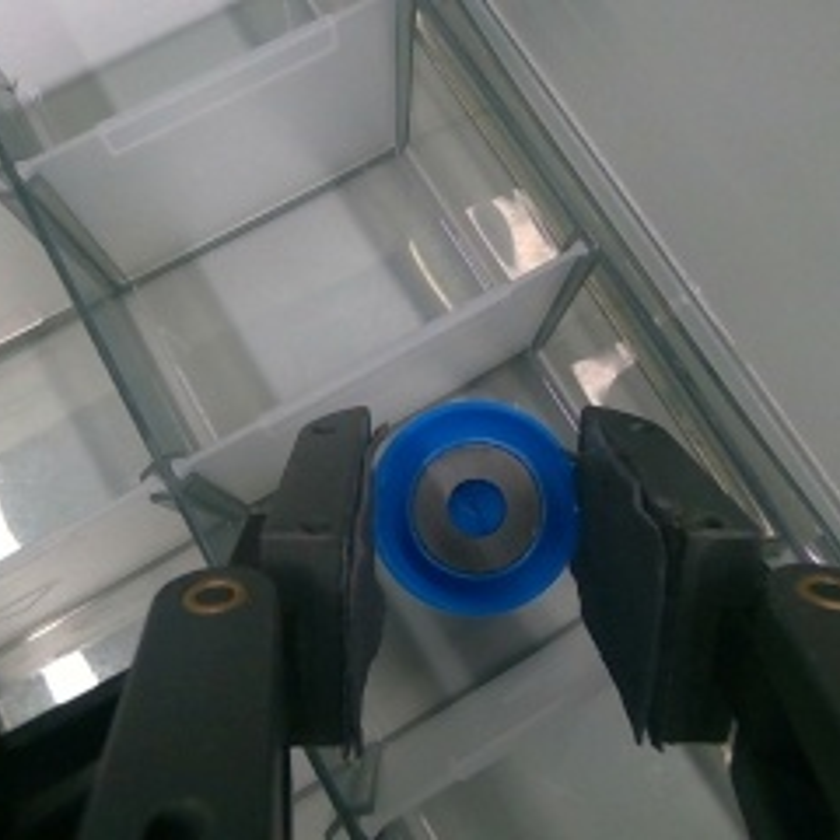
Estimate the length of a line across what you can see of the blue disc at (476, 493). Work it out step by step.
Real span ≈ 2.5 cm
Edge pixels: (476, 400), (476, 614)
Apparent span = 614 - 400 = 214 px
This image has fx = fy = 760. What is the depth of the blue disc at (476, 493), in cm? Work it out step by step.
Depth = focal length × real span / apparent span = 760 × 2.5 / 214 = 8.9 cm
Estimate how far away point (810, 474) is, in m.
0.139
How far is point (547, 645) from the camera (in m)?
0.132
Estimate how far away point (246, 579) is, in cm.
6.8
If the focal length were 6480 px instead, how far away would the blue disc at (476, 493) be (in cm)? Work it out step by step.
Depth = focal length × real span / apparent span = 6480 × 2.5 / 214 = 75.7 cm
